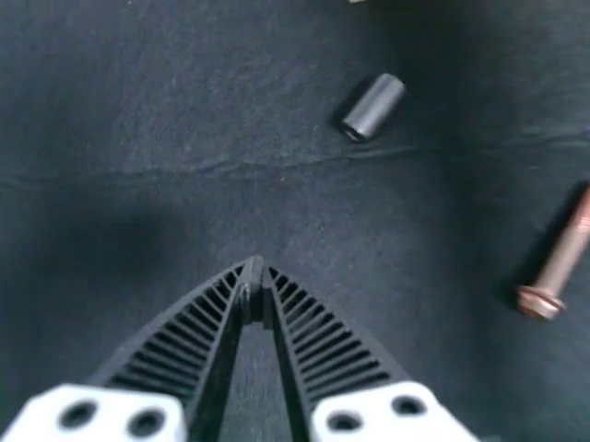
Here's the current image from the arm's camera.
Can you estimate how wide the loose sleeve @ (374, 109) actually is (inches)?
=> 0.7 inches.
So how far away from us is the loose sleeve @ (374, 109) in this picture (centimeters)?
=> 21.4 centimeters.
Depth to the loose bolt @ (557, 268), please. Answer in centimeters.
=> 19.9 centimeters.
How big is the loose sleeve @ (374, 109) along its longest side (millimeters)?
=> 39 millimeters.
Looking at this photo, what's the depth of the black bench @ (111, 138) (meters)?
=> 0.229 meters.
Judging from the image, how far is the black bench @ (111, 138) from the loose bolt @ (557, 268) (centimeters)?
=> 23.6 centimeters.
